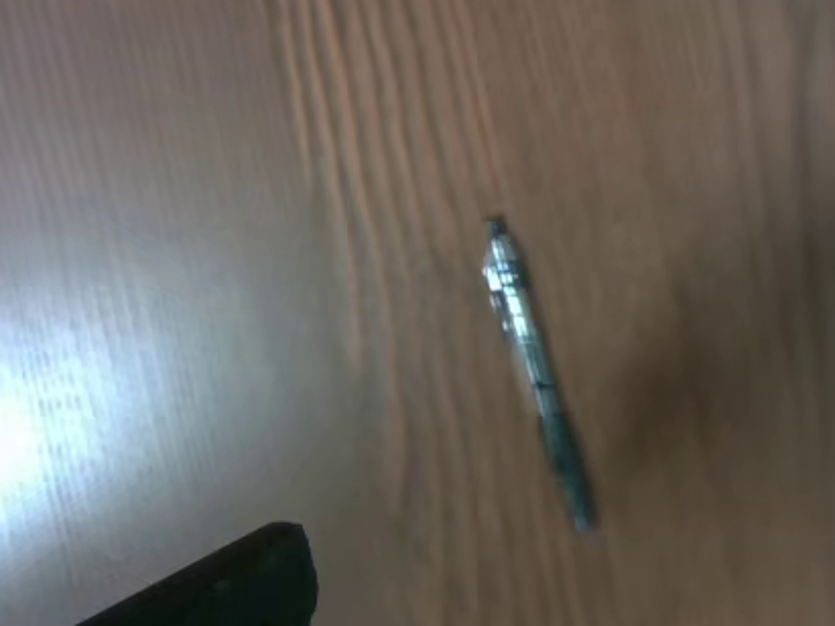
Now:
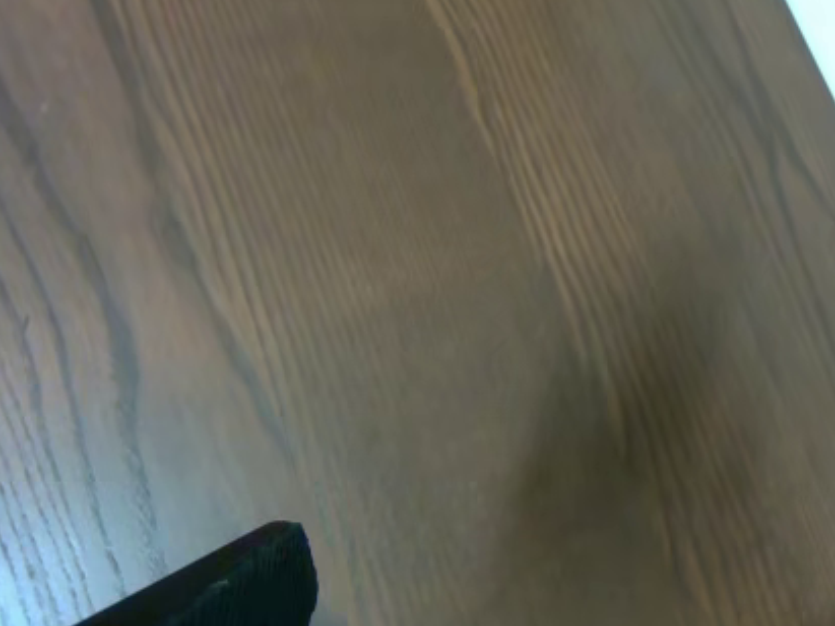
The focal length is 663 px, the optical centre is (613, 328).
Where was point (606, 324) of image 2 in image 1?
[411, 302]
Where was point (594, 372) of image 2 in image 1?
[370, 379]
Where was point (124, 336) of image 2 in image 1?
out of view
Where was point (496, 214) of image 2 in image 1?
[245, 88]
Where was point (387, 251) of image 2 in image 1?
[16, 128]
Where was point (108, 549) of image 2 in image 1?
out of view
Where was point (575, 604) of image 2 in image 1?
out of view
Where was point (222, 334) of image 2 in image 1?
out of view
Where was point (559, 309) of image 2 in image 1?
[329, 268]
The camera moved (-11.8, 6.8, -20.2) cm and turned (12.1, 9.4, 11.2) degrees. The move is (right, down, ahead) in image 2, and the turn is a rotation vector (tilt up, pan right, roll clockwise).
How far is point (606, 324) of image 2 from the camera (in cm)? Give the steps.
Same point in image 1: (411, 302)
Lens distortion: small
With the camera's turn undone = (411, 302) rotated by (-12.1, -9.4, -11.2) degrees = (292, 501)
Shift in x = 292 - 606 = -314 px
Pixels from centre = 292 - 613 = -321 px
Depth = (focal length * move right - pixels from centre * move ahead) / shift = (663 * (-11.8) - (-321) * (-20.2)) / (-314) = (-7823.4 - 6484.2) / (-314) = -14307.6 / (-314) = 45.6 cm
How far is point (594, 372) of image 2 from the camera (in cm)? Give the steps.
Same point in image 1: (370, 379)
Lens distortion: small
With the camera's turn undone = (370, 379) rotated by (-12.1, -9.4, -11.2) degrees = (253, 599)
Shift in x = 253 - 594 = -341 px
Pixels from centre = 253 - 613 = -360 px
Depth = (focal length * move right - pixels from centre * move ahead) / shift = (663 * (-11.8) - (-360) * (-20.2)) / (-341) = (-7823.4 - 7272) / (-341) = -15095.4 / (-341) = 44.3 cm
